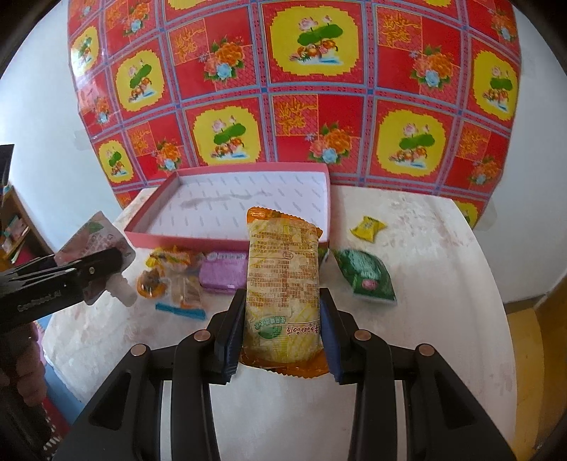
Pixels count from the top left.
[request] If the yellow corn snack packet at <282, 330> and the green packet at <367, 274> were towed in a line straight toward the camera, would the green packet at <367, 274> be in front?
[reply] no
[request] A crop window is centered on the yellow corn snack packet at <282, 330>. To re-center it on the small yellow candy at <371, 226>, which way should it slide, right or left?
[reply] right
[request] If a fog effect that thickens with distance were added to this image, which of the yellow corn snack packet at <282, 330> or the small yellow candy at <371, 226> would look more washed out?
[reply] the small yellow candy
[request] If the small yellow candy at <371, 226> were moved halfway toward the yellow corn snack packet at <282, 330>, would it then be right of the yellow corn snack packet at <282, 330> in the camera's view?
[reply] yes
